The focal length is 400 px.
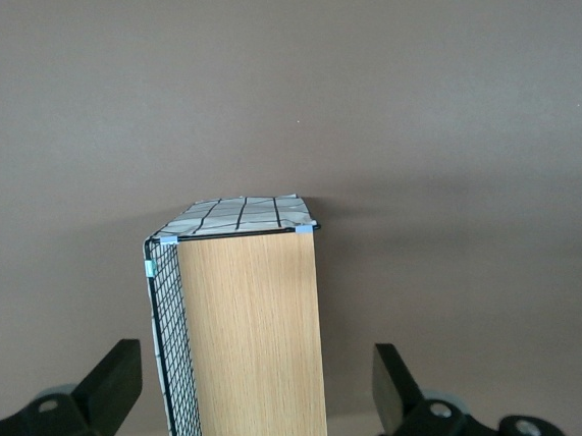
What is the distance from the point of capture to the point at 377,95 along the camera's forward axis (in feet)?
1.775

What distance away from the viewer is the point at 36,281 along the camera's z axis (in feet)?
1.823

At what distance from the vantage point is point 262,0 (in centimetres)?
51.5

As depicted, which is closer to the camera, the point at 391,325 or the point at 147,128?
the point at 147,128

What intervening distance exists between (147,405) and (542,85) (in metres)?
0.749

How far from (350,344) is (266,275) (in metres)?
0.270

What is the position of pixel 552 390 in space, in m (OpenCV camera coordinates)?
(0.410, 0.271, 0.626)

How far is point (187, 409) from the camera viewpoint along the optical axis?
40.1cm

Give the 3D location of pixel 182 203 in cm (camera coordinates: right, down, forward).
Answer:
(-15.3, -2.1, 55.6)

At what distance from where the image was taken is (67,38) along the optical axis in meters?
0.512

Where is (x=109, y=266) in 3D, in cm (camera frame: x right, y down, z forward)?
(-25.9, 6.9, 55.8)

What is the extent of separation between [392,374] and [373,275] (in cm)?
47.1

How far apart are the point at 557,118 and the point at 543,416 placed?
0.465 m

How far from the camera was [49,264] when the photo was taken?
1.814 ft

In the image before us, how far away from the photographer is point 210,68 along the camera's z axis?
20.70 inches

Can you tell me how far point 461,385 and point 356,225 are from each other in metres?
0.309

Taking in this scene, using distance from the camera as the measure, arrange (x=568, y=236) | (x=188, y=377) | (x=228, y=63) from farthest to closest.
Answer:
(x=568, y=236) > (x=228, y=63) > (x=188, y=377)

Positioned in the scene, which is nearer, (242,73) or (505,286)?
(242,73)

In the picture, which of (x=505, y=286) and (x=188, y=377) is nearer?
(x=188, y=377)

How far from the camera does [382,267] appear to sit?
0.579 m

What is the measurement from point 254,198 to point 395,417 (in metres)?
0.458

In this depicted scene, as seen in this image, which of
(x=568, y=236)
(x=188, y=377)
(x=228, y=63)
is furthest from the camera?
(x=568, y=236)

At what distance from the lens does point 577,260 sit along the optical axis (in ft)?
1.948
